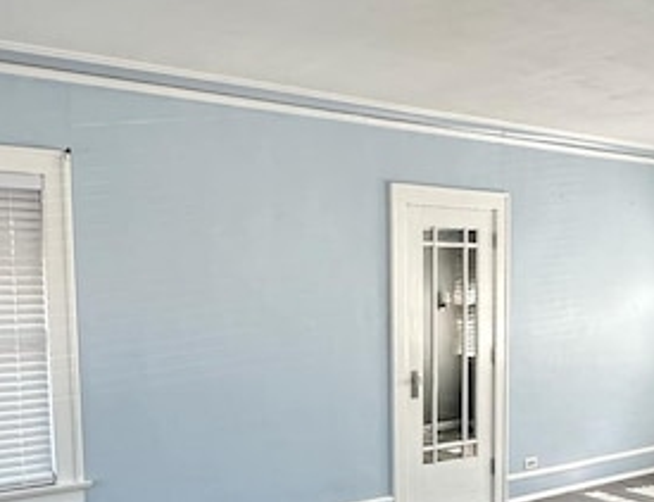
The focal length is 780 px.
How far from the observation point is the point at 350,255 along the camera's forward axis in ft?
15.5

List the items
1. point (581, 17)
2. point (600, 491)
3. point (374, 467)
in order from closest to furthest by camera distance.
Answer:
point (581, 17), point (374, 467), point (600, 491)

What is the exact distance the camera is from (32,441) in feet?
12.2

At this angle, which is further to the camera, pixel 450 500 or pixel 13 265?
pixel 450 500

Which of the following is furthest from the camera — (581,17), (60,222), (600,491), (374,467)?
(600,491)

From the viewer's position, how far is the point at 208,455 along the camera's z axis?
4.16 meters

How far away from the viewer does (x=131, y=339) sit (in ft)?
13.1

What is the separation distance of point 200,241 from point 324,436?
1355 mm

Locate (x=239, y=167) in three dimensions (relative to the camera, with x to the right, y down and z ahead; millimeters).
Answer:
(-463, -423, 4375)

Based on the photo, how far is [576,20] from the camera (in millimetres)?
3294

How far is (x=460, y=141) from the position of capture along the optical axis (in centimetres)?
524

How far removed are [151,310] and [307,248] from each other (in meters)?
1.00

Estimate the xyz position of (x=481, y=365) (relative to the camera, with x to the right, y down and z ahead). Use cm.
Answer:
(107, 79, 527)

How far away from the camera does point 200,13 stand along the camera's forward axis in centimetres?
334

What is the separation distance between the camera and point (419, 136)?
5.06 metres

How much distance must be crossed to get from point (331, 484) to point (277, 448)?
0.46m

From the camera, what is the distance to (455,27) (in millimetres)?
3435

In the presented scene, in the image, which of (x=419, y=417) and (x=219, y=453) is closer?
(x=219, y=453)

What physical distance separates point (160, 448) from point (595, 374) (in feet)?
11.5

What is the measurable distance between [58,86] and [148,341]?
1269 millimetres

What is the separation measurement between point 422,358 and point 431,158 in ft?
4.18

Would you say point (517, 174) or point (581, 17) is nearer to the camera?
point (581, 17)

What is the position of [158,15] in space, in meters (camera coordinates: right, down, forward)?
(-0.67, -0.92, 3.37)
